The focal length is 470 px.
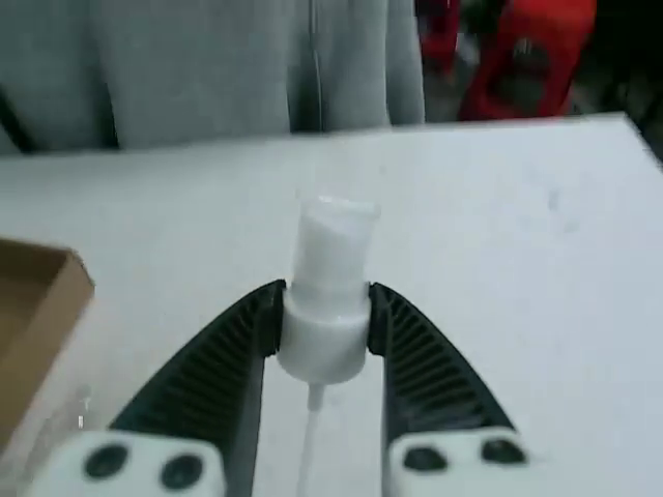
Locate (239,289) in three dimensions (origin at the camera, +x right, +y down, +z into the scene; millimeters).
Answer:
(-92, 37, 424)

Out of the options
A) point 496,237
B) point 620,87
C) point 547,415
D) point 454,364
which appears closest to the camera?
point 454,364

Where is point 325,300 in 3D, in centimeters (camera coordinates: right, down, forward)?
(-0.4, 1.4, 12.7)

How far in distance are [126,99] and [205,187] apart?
0.13m

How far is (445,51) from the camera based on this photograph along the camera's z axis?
5.770 ft

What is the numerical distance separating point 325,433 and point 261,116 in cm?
37.5

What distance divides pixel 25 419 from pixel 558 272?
18.47 inches

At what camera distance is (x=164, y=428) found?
82mm

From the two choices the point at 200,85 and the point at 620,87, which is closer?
the point at 200,85

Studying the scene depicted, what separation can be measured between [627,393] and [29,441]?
0.45 meters

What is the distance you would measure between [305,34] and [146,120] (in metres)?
0.20

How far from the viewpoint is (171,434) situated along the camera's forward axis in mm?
81

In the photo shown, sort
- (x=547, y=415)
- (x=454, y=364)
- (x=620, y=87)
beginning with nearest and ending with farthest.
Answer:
(x=454, y=364) < (x=547, y=415) < (x=620, y=87)

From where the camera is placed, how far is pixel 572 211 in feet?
1.68

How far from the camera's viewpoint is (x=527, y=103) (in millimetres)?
1592

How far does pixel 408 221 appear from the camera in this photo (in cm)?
49.0

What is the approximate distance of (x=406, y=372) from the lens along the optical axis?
0.337ft

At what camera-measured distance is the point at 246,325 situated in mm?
118

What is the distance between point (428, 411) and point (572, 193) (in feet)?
1.68

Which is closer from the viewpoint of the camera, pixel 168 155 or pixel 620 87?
pixel 168 155

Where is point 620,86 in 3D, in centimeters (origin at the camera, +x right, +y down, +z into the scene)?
(97.5, -56.9, 163.9)

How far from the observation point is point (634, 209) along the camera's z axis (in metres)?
0.52

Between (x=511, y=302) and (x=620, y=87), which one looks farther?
(x=620, y=87)
